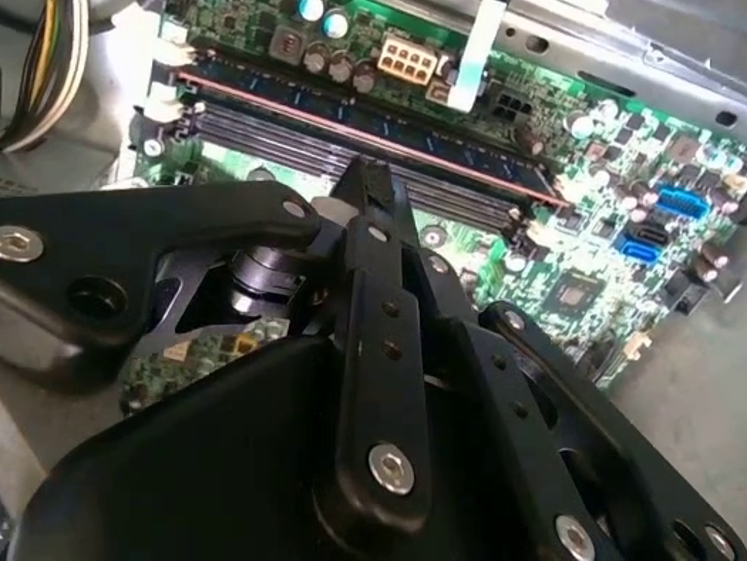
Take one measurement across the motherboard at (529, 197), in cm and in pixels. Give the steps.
True span ≈ 24.5 cm
Endpoints: (161, 34), (737, 289)
Apparent span = √((737 - 161)² + (289 - 34)²) = 630 px
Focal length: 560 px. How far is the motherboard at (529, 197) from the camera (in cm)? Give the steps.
Distance = focal length × true span / apparent span = 560 × 24.5 / 630 = 21.8 cm
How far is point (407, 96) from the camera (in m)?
0.206
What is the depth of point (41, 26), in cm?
19.7
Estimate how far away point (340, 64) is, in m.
0.190
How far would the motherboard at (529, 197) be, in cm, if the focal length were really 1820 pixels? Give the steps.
Distance = focal length × true span / apparent span = 1820 × 24.5 / 630 = 70.8 cm
